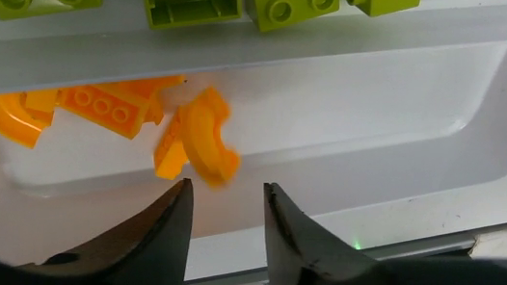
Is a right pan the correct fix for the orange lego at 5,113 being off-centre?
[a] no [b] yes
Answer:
[a] no
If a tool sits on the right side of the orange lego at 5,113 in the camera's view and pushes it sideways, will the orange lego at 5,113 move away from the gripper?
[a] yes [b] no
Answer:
[a] yes
